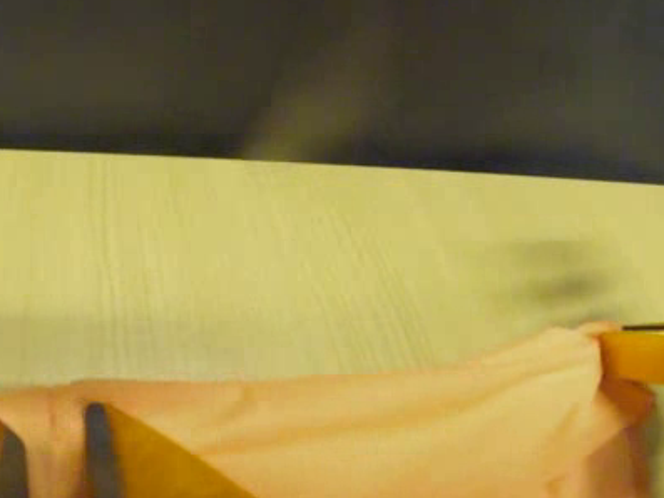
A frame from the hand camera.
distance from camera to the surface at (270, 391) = 0.21 meters.
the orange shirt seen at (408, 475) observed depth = 0.20 meters.
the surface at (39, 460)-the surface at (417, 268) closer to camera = The surface at (39, 460).
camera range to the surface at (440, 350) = 0.28 meters.
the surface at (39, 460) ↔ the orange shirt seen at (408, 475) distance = 0.15 meters.
